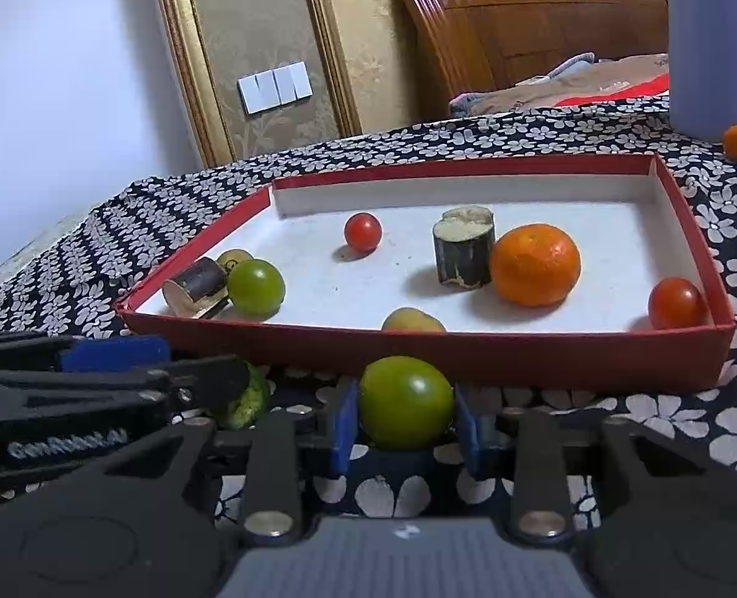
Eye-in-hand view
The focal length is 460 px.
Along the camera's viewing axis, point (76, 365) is 0.170 meters out.
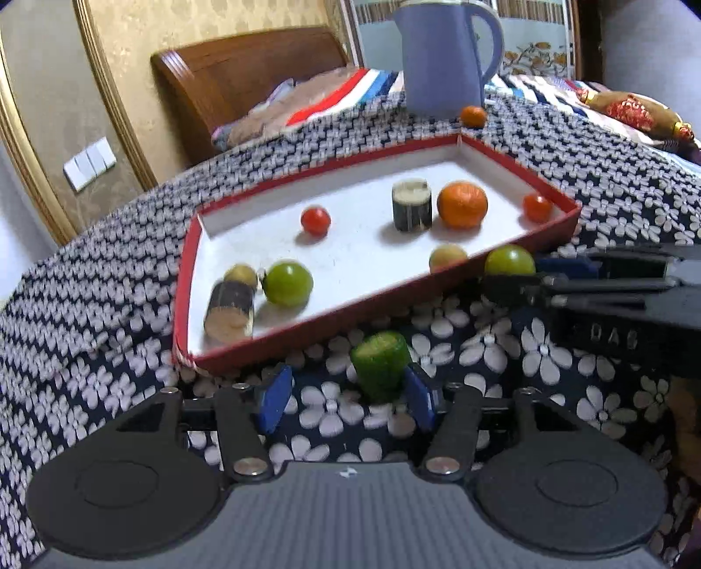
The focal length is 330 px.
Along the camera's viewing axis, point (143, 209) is 0.462 meters out.
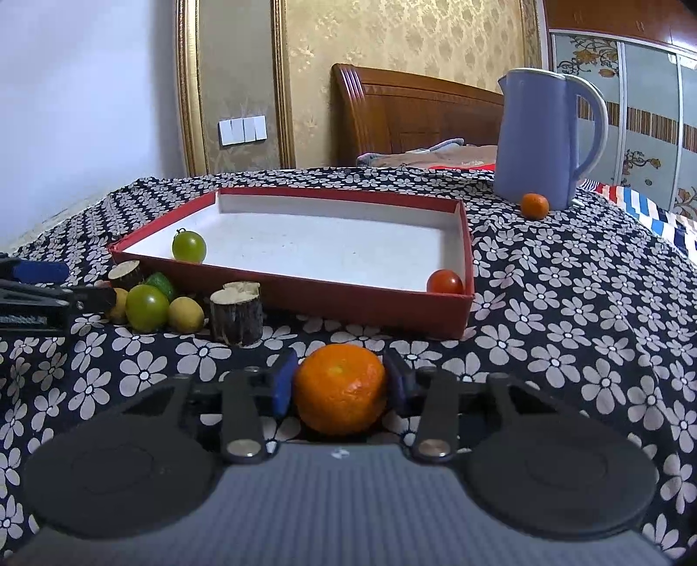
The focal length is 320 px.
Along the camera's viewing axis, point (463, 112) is 1.612 meters out.
